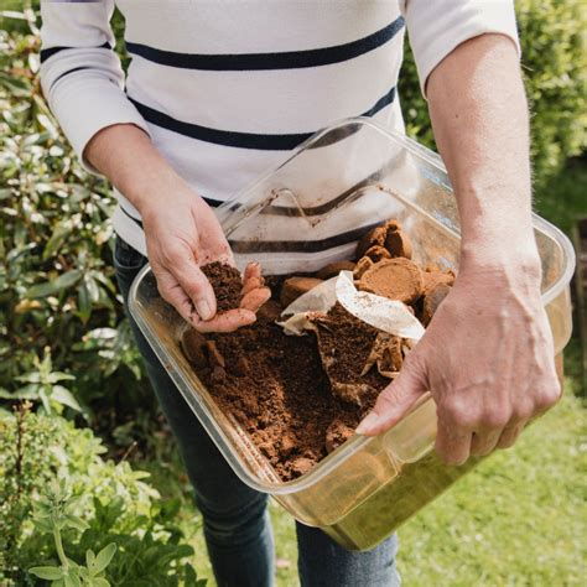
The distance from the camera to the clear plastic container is one hundred twenty-two centimetres.
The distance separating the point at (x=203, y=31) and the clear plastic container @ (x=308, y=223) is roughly twenty centimetres.
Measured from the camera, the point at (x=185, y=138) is one hundred twenty centimetres away.
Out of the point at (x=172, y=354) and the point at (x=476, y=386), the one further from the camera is the point at (x=172, y=354).
